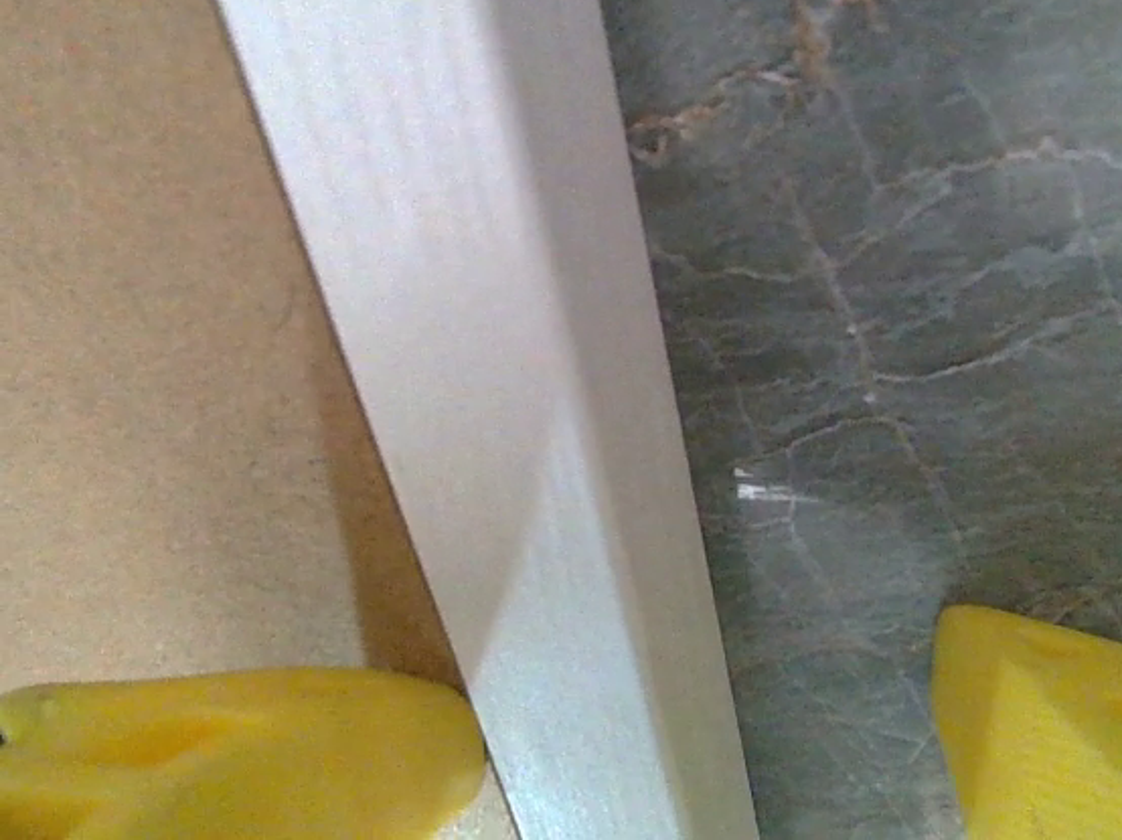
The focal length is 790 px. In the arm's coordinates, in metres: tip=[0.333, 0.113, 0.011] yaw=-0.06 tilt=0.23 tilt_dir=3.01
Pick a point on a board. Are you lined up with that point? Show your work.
Board: at (144, 375)
Spot straight below the gripper: (659, 645)
Error right in the image ≈ -0.057 m
Error up in the image ≈ 0.032 m
Image right, in the arm's axes = (cos(yaw), sin(yaw)) = (cos(-0.06), sin(-0.06)) = (0.998, -0.060)
Image up, in the arm's axes = (-sin(yaw), cos(yaw)) = (0.060, 0.998)
Move = error right × image right + error up × image up = -0.057 × (0.998, -0.060) + 0.032 × (0.060, 0.998) = (-0.055, 0.035) m
New position = tip + move = (0.333, 0.113) + (-0.055, 0.035) = (0.278, 0.148) m
Length of the move = √((-0.055)² + 0.035²) = 0.065 m
Lined up (within 0.02 m)? 0.065 ≥ 0.02, so no
